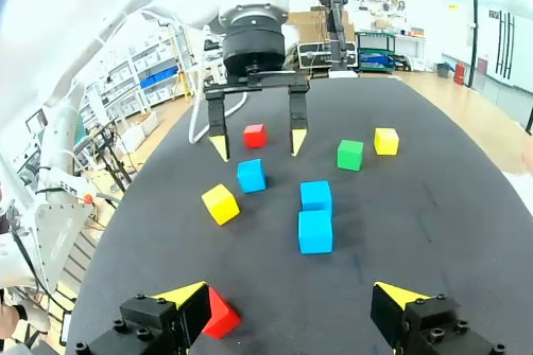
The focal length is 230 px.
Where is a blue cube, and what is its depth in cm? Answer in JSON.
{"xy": [251, 172], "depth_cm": 27.0}
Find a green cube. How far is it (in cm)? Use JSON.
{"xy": [349, 152], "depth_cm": 28.0}
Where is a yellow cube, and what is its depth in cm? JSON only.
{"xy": [220, 201], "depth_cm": 23.9}
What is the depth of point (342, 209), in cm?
25.1
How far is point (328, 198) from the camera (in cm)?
22.4
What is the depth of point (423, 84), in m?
2.81
